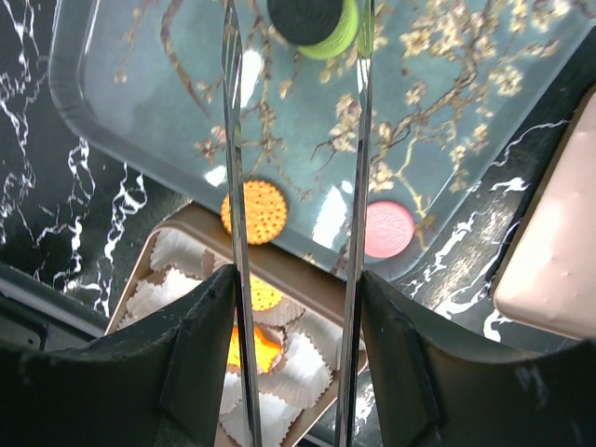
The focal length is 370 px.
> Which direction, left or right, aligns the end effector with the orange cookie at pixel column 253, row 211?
Left
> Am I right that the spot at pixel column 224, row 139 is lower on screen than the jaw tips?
No
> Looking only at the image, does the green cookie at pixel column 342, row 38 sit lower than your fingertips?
No
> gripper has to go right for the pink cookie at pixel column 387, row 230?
Yes
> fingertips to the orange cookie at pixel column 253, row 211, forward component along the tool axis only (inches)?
Approx. 3.9 inches
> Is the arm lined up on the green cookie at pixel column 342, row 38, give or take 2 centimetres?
No
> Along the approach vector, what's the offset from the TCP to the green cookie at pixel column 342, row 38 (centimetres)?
Approx. 15.8 centimetres
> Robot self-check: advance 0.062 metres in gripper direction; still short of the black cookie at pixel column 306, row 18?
Yes
